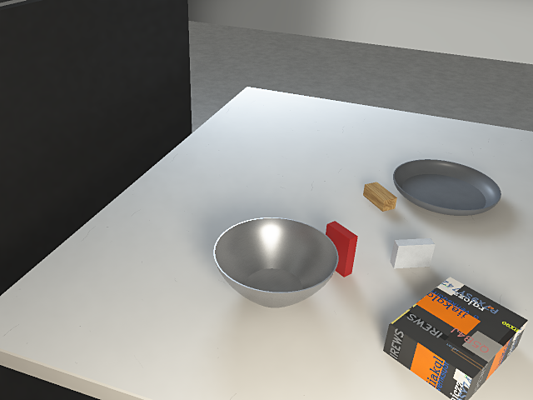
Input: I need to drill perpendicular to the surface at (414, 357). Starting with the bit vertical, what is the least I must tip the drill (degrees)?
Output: 90
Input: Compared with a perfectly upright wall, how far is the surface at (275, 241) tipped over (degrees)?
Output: 35
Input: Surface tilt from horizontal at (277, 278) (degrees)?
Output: 0
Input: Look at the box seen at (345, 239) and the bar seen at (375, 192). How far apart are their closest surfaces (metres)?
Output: 0.17
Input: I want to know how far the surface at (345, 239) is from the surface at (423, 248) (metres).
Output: 0.13
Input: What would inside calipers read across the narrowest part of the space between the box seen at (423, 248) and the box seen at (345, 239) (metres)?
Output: 0.07
